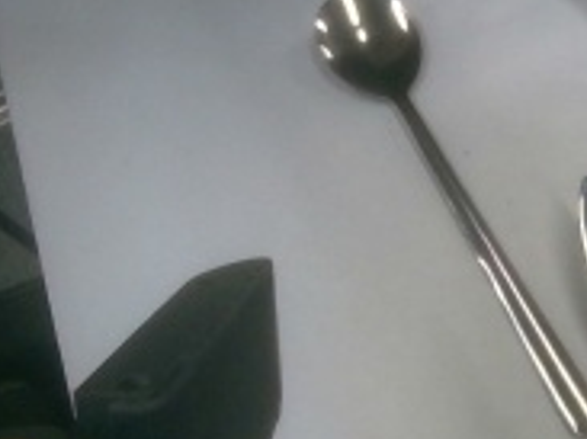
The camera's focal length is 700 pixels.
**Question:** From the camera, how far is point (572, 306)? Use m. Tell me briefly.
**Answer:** Around 0.188 metres.

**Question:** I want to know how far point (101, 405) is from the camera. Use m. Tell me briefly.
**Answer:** The depth is 0.068 metres.

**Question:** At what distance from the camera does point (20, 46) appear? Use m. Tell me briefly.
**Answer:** Estimated at 0.320 metres.

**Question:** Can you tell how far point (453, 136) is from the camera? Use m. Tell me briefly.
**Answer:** 0.234 metres or so.

